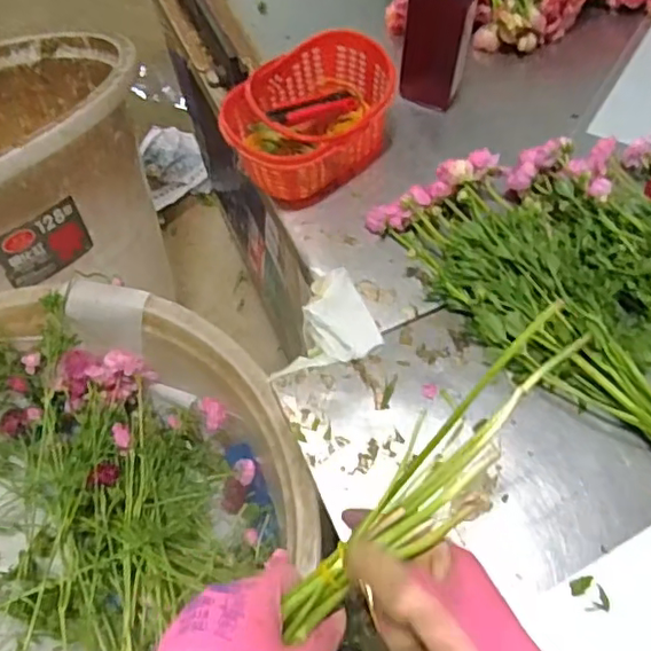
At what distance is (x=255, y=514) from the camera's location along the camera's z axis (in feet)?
3.483

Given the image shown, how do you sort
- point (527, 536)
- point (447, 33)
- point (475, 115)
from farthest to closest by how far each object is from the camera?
point (475, 115), point (447, 33), point (527, 536)

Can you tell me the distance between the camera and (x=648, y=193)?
0.759 m

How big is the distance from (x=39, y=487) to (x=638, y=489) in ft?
2.697

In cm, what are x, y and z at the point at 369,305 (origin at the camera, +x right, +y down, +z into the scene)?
(4.8, -2.2, 72.5)

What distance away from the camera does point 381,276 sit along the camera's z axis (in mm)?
738

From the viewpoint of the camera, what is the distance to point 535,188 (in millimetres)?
744

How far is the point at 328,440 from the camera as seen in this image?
64.9 cm

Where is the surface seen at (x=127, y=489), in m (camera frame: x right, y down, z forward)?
(-0.305, 0.254, 1.034)

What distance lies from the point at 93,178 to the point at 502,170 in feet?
2.122

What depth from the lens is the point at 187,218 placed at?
172.8 centimetres

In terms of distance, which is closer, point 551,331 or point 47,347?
point 551,331

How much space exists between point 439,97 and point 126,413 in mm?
673

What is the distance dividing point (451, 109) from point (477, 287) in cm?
30.3

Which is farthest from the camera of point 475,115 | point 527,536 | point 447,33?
point 475,115

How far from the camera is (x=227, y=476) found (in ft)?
3.555

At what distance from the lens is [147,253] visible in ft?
4.081

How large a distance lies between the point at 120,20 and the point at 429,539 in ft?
7.452

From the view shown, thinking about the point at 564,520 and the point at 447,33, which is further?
the point at 447,33

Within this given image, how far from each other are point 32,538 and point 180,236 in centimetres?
88.9

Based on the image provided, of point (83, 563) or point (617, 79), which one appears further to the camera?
point (83, 563)

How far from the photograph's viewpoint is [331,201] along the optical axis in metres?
0.789

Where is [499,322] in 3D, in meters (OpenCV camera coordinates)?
(0.170, -0.003, 0.658)
